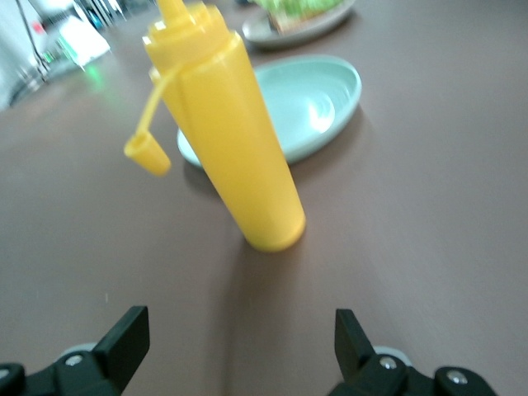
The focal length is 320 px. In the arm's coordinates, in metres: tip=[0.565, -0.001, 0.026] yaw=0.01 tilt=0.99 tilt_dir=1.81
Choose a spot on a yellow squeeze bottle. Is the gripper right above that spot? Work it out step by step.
Yellow squeeze bottle: pixel (202, 74)
Going straight down, the gripper lands at: (264, 339)
Gap right in the image ≈ 0.019 m, after correcting for the viewing angle (in raw pixels, the point is left of the landing spot)
Gap up in the image ≈ 0.058 m
Image right, in the arm's axes = (cos(yaw), sin(yaw)) = (cos(0.01), sin(0.01)) = (1.000, 0.010)
Image up, in the arm's axes = (-sin(yaw), cos(yaw)) = (-0.010, 1.000)
Move = gap right · image right + gap up · image up = 0.019 · (1.000, 0.010) + 0.058 · (-0.010, 1.000) = (0.018, 0.058) m
Target = tip + move = (0.565, -0.001) + (0.018, 0.058) = (0.583, 0.057) m
Length of the move = √(0.018² + 0.058²) = 0.061 m
Lined up (within 0.02 m)? 0.061 ≥ 0.02, so no
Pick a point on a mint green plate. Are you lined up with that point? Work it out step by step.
Mint green plate: pixel (310, 92)
Going straight down, the gripper lands at: (264, 339)
Gap right in the image ≈ 0.062 m
Gap up in the image ≈ 0.266 m
Image right, in the arm's axes = (cos(yaw), sin(yaw)) = (cos(0.01), sin(0.01)) = (1.000, 0.010)
Image up, in the arm's axes = (-sin(yaw), cos(yaw)) = (-0.010, 1.000)
Move = gap right · image right + gap up · image up = 0.062 · (1.000, 0.010) + 0.266 · (-0.010, 1.000) = (0.059, 0.267) m
Target = tip + move = (0.565, -0.001) + (0.059, 0.267) = (0.624, 0.266) m
Length of the move = √(0.059² + 0.267²) = 0.273 m
Lined up (within 0.02 m)? 0.273 ≥ 0.02, so no
